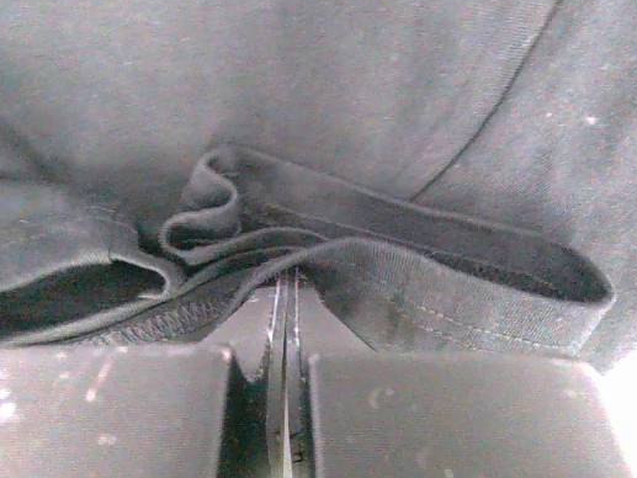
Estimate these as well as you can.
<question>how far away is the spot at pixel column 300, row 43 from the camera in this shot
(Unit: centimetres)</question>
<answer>approximately 12.9 cm</answer>
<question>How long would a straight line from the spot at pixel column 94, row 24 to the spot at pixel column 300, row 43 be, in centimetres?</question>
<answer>approximately 5.7 cm</answer>
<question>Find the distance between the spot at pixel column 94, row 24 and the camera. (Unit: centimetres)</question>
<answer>approximately 12.6 cm</answer>
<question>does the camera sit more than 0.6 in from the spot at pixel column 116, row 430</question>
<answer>yes</answer>
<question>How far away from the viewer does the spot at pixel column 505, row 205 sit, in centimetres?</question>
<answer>approximately 14.4 cm</answer>
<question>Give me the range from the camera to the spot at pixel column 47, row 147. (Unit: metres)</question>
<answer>approximately 0.140 m</answer>
